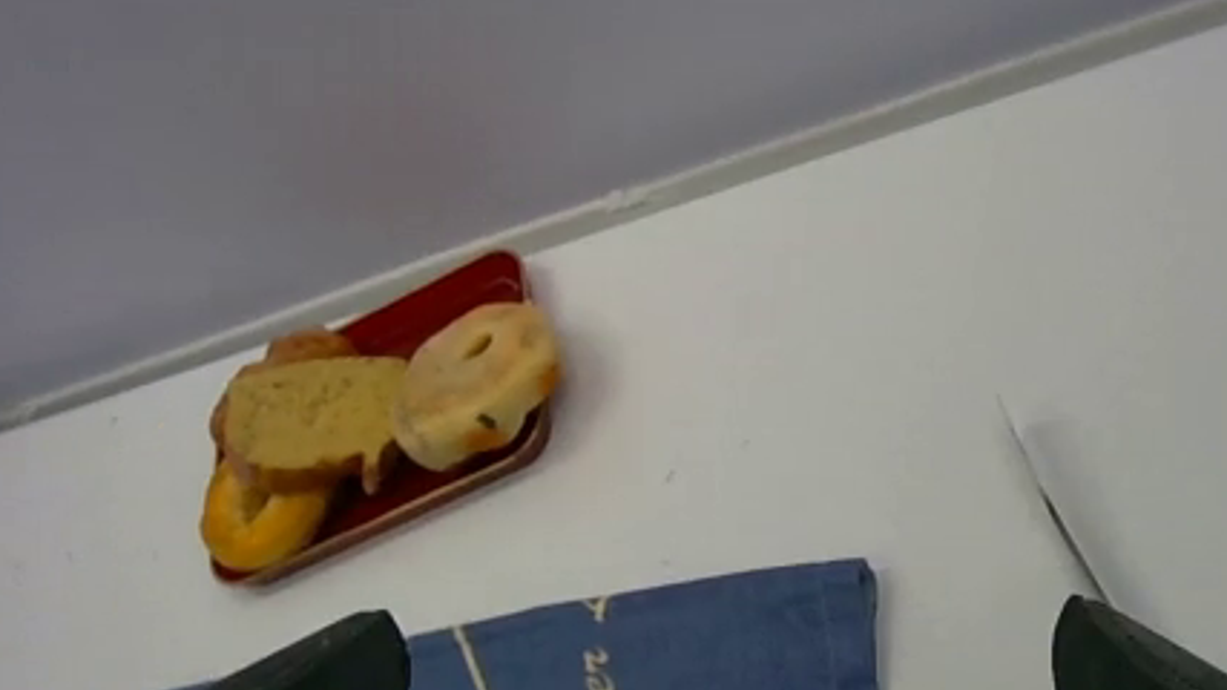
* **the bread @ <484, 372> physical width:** 0.101 m
